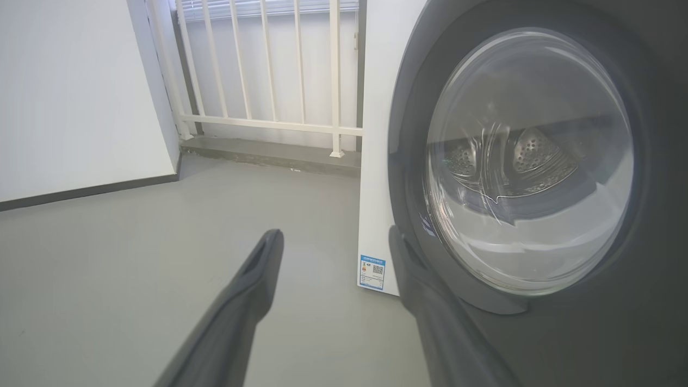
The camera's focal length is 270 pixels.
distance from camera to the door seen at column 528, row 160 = 0.490 m
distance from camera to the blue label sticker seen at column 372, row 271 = 0.679 m
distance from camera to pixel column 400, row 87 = 0.443 m
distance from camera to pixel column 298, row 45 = 1.176 m
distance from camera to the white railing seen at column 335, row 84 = 1.194 m
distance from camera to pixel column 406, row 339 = 0.615 m
